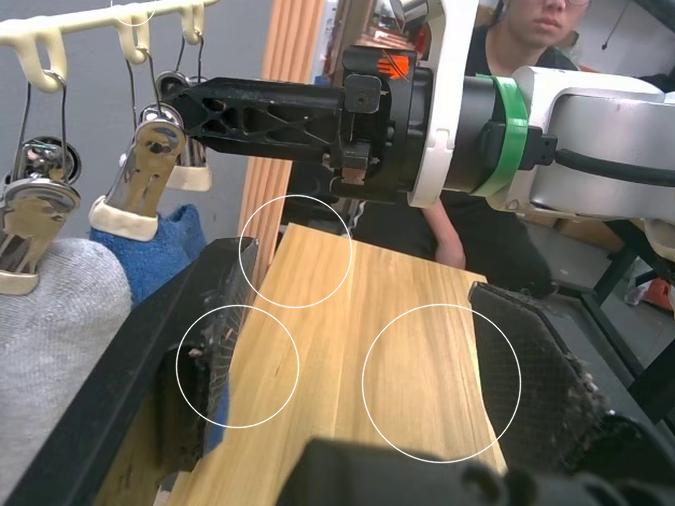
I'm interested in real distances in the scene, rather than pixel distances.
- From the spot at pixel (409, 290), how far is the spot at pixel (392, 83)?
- 37.6cm
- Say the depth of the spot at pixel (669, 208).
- 16.2cm
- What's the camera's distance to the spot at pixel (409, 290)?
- 49.9cm
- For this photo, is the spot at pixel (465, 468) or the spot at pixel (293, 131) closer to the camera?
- The spot at pixel (465, 468)
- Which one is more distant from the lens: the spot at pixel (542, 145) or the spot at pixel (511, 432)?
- The spot at pixel (542, 145)
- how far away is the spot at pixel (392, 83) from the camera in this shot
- 14.2cm
